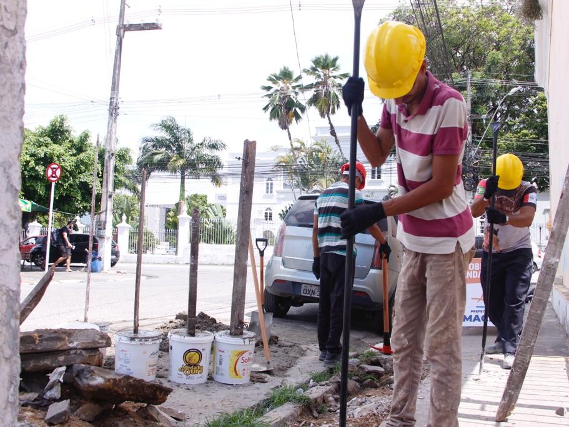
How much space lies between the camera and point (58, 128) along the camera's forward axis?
23859 millimetres

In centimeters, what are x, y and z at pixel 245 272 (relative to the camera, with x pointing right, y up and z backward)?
(-35, -53, -495)

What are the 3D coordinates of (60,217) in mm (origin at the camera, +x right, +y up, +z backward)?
(-10840, -181, -26865)

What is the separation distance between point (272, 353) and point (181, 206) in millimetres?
31237

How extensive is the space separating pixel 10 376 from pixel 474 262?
7236 millimetres

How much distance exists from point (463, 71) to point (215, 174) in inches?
743

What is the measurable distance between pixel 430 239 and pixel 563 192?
4.16 ft

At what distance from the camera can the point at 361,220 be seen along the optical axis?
252cm

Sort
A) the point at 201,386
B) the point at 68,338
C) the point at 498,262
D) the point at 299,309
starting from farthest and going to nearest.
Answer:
1. the point at 299,309
2. the point at 498,262
3. the point at 201,386
4. the point at 68,338

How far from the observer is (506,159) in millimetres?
5378

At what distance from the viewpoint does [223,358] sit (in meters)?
4.45

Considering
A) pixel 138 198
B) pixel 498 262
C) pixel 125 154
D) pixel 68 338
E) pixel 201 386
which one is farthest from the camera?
pixel 138 198

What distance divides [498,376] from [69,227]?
52.1ft

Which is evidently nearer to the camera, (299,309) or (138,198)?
(299,309)

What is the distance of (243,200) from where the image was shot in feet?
16.4

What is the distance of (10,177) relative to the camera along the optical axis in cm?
161

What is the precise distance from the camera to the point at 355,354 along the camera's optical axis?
592 centimetres

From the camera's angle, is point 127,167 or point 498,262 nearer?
point 498,262

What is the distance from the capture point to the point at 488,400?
4.09 m

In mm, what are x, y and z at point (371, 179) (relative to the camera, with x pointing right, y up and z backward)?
(7356, 2858, -46432)

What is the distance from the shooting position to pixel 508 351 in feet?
17.7

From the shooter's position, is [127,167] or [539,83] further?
[127,167]

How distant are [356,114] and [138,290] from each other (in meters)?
2.74
